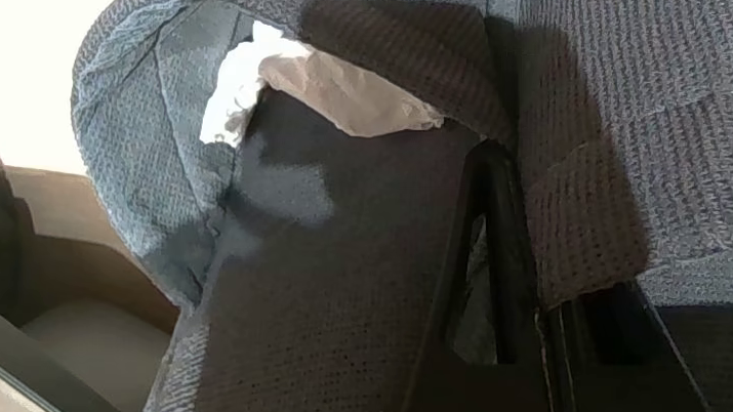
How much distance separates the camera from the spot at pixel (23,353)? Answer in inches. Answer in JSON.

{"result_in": 12.6}

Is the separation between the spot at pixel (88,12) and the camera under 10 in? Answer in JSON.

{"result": false}

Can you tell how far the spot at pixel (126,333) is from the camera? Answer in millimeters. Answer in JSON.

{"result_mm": 488}

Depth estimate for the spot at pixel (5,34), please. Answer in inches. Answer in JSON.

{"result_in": 17.5}

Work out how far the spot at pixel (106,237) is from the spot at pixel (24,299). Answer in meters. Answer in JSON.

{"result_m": 0.088}

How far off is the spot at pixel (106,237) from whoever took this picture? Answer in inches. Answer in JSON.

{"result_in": 19.5}

